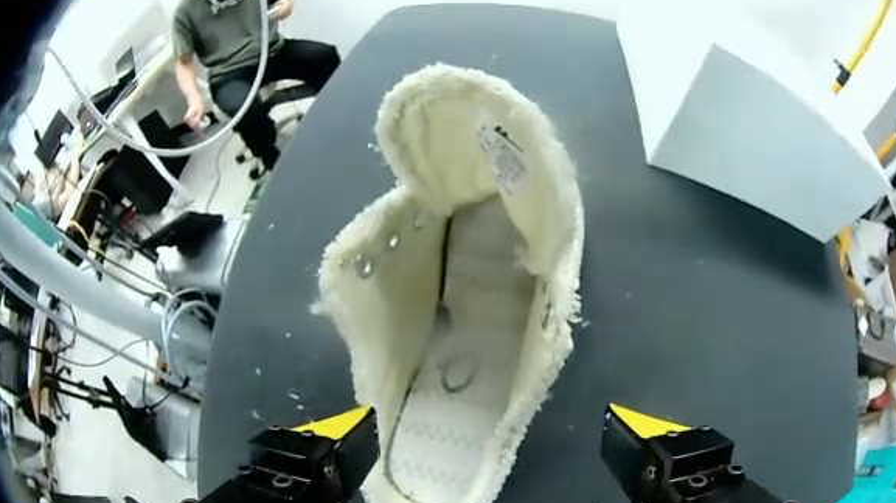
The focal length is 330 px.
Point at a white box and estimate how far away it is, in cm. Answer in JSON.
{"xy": [738, 118], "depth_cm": 18.1}
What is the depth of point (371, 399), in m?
0.14
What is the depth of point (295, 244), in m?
0.22
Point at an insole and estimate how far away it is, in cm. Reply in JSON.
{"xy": [458, 393], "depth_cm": 18.2}
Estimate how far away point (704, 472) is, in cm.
6.3
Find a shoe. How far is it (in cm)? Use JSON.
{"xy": [449, 284], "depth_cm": 20.9}
